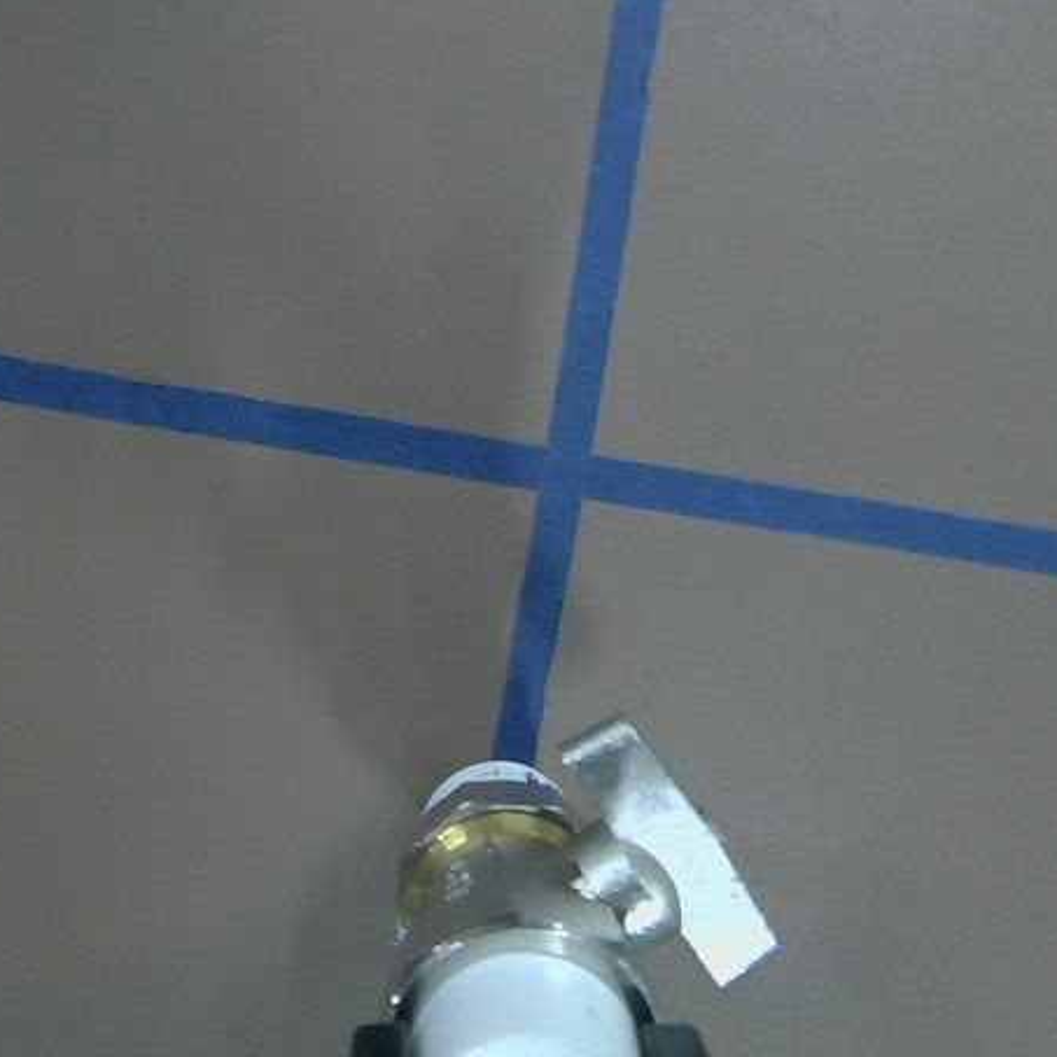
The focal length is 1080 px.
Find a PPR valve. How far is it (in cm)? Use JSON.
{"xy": [516, 890], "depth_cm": 16.9}
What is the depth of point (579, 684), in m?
0.24
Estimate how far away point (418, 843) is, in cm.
19.8
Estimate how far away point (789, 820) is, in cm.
24.5
